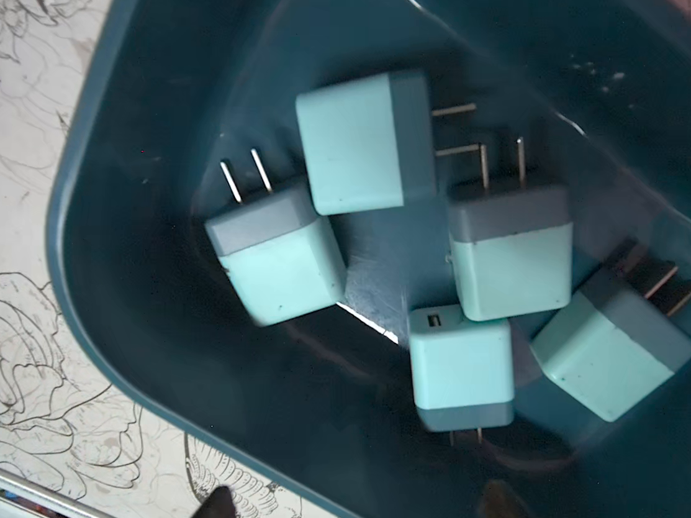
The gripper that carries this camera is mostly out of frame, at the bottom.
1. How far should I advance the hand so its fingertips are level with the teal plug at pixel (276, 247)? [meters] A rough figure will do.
0.08m
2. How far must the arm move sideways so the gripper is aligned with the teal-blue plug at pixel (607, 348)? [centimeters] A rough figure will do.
right 10cm
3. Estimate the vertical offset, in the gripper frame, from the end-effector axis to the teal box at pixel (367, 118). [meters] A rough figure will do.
up 0.07m
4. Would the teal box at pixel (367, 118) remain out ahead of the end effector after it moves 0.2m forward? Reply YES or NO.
NO
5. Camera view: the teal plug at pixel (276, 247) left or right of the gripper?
left
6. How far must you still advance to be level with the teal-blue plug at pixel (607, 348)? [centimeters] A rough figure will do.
7cm
